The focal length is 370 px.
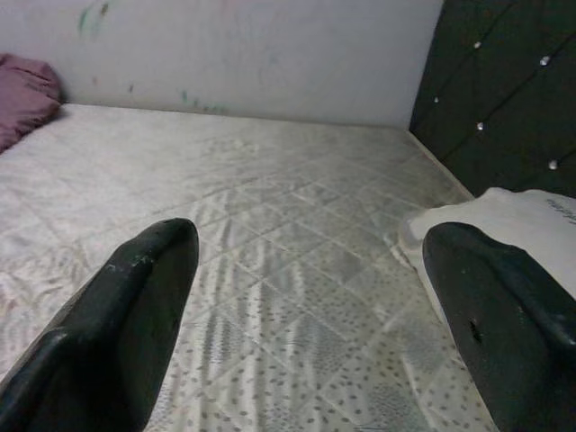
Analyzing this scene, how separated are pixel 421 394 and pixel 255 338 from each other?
23.4 centimetres

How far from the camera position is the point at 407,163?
1.085 meters

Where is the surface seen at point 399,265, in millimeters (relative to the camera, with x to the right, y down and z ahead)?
(204, 98, 689)

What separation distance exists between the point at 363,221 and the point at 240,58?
75.9cm

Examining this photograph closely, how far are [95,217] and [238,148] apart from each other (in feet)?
1.498

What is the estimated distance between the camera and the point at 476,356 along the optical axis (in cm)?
7.8

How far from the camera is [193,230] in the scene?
10.2cm

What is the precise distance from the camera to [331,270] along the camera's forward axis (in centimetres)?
65.7

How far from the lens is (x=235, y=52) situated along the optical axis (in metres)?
1.216

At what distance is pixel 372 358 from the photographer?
0.510 metres

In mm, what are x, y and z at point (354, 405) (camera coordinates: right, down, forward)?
(78, 237, 450)

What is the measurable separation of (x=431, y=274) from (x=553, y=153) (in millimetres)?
800

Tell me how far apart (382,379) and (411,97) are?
3.547 feet

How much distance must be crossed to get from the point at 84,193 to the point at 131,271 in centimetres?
84.4

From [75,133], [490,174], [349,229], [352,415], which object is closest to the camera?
[352,415]

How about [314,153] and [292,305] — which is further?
[314,153]

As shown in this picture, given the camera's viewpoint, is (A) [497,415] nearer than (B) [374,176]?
Yes

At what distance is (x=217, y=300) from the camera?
572 mm

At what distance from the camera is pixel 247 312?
21.93 inches

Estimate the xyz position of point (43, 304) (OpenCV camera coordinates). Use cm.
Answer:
(-36.3, 13.3, 53.4)

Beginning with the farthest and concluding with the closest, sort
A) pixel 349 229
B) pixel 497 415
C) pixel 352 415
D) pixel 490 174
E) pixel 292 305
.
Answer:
pixel 490 174 → pixel 349 229 → pixel 292 305 → pixel 352 415 → pixel 497 415

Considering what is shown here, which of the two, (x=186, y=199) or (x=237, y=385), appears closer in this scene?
(x=237, y=385)

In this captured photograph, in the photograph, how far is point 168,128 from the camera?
114.6 cm
